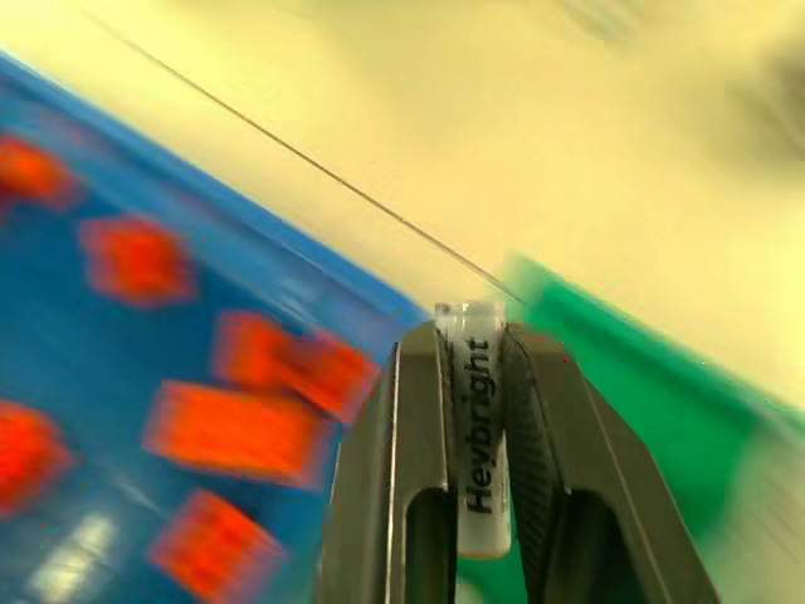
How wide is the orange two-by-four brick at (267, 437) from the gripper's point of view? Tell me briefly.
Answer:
The physical width of the orange two-by-four brick at (267, 437) comes out to 3.3 cm.
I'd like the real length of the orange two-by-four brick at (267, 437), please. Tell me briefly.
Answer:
Along its longest axis, the orange two-by-four brick at (267, 437) measures 7.6 cm.
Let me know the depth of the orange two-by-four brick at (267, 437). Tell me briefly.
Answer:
The depth of the orange two-by-four brick at (267, 437) is 20.8 cm.
